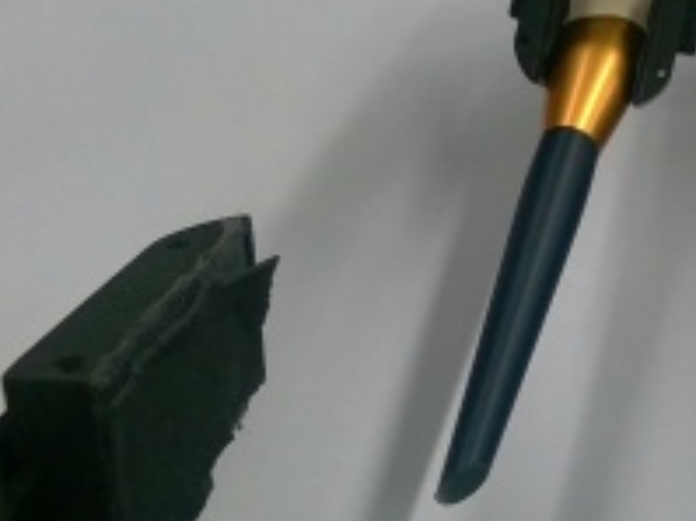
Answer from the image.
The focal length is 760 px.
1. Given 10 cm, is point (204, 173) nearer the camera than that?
no
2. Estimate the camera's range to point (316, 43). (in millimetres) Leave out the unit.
398
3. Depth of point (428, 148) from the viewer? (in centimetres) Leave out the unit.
32.6
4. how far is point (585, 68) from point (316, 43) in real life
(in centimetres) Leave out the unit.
23.0
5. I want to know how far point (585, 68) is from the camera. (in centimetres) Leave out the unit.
19.0
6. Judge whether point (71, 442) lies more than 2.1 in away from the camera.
yes
